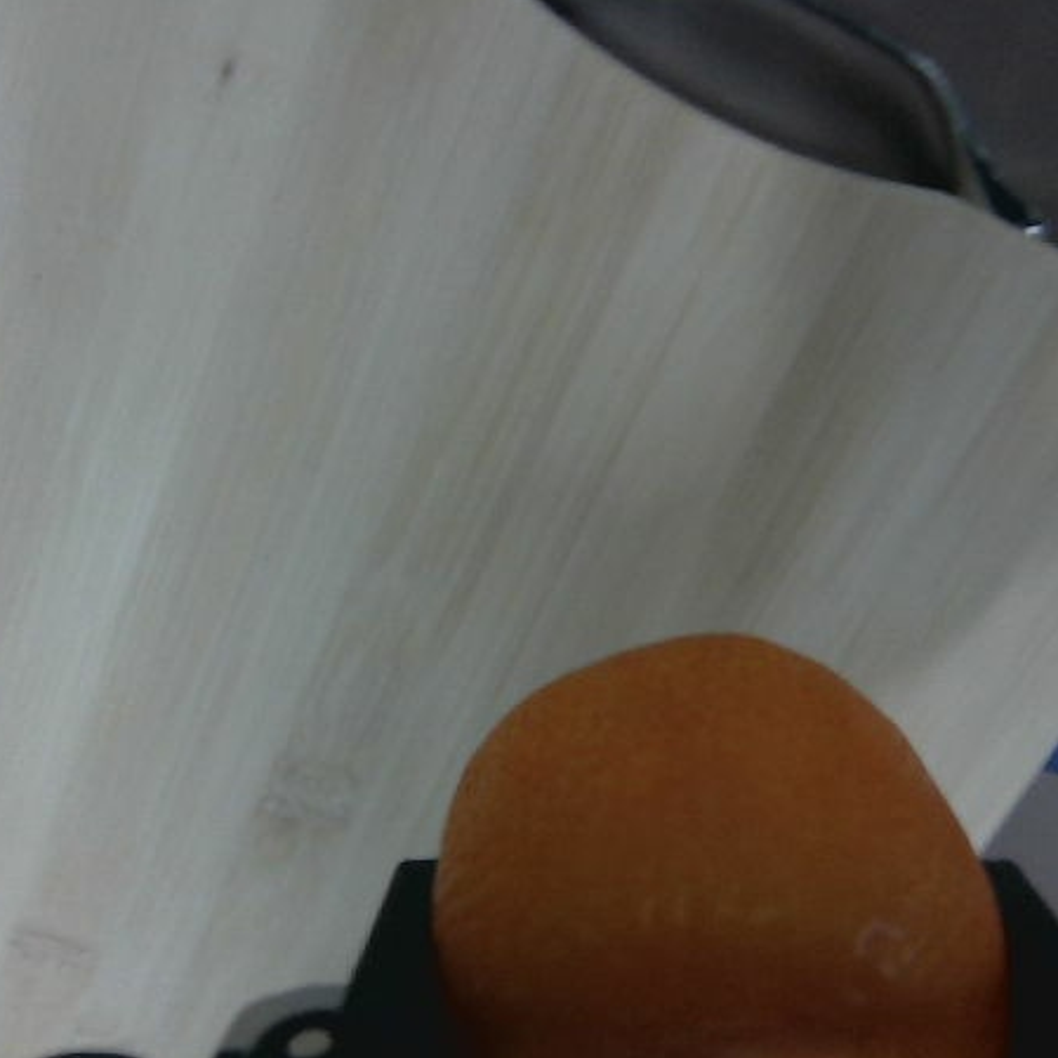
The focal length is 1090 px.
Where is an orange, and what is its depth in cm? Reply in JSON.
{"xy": [712, 858], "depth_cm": 11.8}
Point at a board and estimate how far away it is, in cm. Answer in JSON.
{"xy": [326, 422], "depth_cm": 19.8}
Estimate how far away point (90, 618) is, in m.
0.210
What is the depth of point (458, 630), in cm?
21.4
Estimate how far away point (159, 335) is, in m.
0.191
